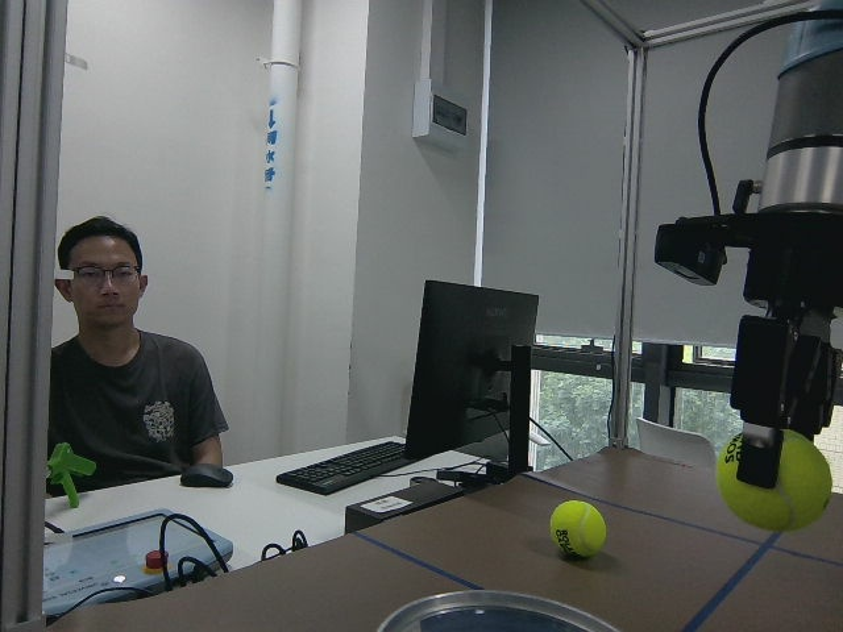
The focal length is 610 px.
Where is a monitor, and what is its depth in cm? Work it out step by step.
Position in the image: (469, 398)
Opposite edges: (467, 443), (486, 287)
Span in pixels = sqrt((486 - 467)^2 + (443 - 287)^2) = 157 px
Actual span: about 31.4 cm
Distance from the camera = focal length * actual span / span in pixels = 610 * 31.4 / 157 = 122.0 cm
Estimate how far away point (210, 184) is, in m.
2.525
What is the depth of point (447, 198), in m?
2.833
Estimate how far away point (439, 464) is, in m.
1.507
